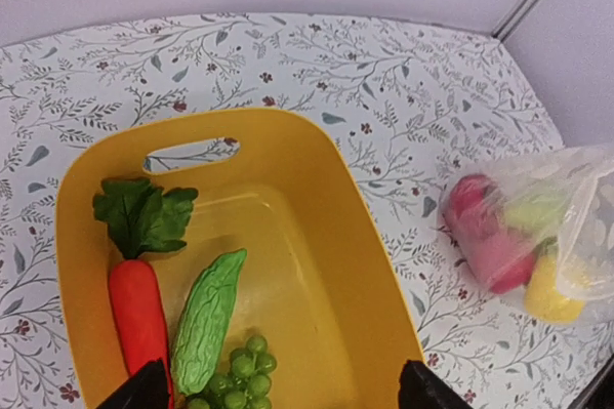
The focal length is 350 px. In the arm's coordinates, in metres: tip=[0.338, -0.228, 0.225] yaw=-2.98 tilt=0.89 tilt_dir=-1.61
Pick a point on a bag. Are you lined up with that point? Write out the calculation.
Bag: pixel (528, 217)
Spot straight below the gripper: (227, 360)
Error right in the image ≈ 0.268 m
Error up in the image ≈ 0.111 m
Image right, in the arm's axes = (cos(yaw), sin(yaw)) = (cos(-2.98), sin(-2.98)) = (-0.987, -0.161)
Image up, in the arm's axes = (-sin(yaw), cos(yaw)) = (0.161, -0.987)
Move = error right * image right + error up * image up = 0.268 * (-0.987, -0.161) + 0.111 * (0.161, -0.987) = (-0.247, -0.153) m
Target = tip + move = (0.338, -0.228) + (-0.247, -0.153) = (0.091, -0.381) m
Distance to move = sqrt((-0.247)^2 + (-0.153)^2) = 0.291 m
Lined up (within 0.02 m)? 0.291 >= 0.02, so no
